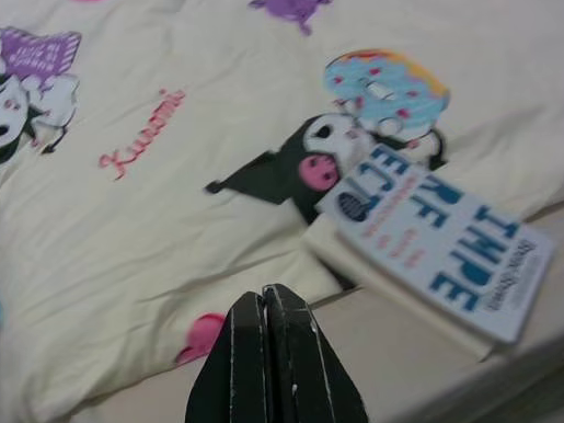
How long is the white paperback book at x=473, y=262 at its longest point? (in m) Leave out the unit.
0.199
